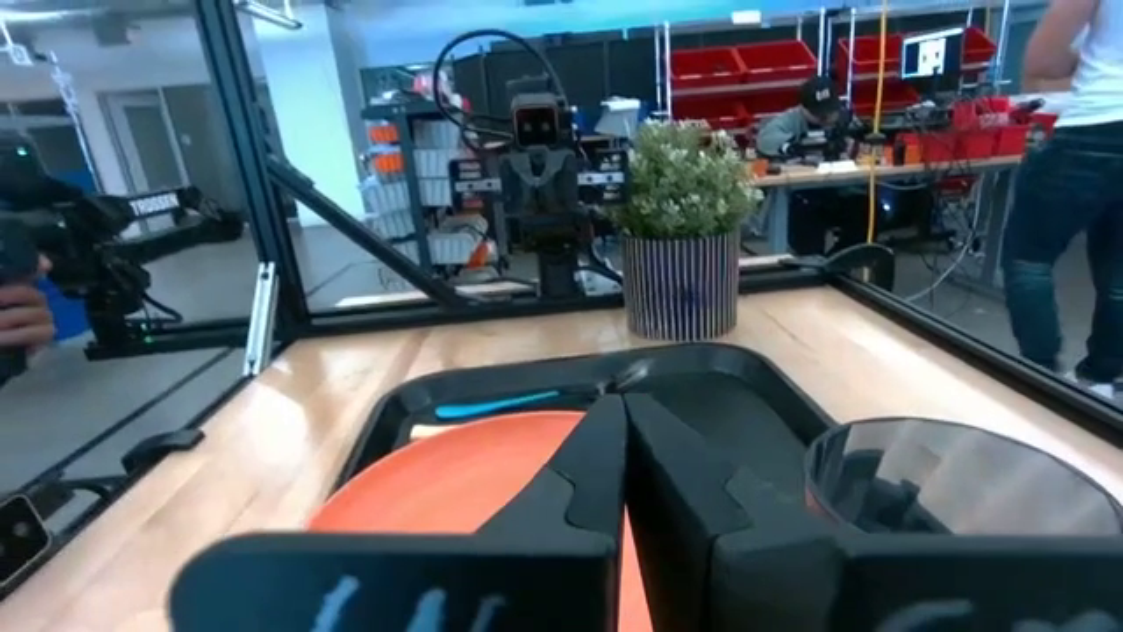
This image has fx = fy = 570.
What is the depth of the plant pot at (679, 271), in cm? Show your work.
True size ~ 12.1 cm
Edges: (623, 287), (737, 287)
Size in the image = 737 - 623 = 114 px
Depth = focal length * true size / size in the image = 570 * 12.1 / 114 = 60.5 cm
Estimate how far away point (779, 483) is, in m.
0.369
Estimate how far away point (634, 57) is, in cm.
400.9
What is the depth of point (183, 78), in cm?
417.6
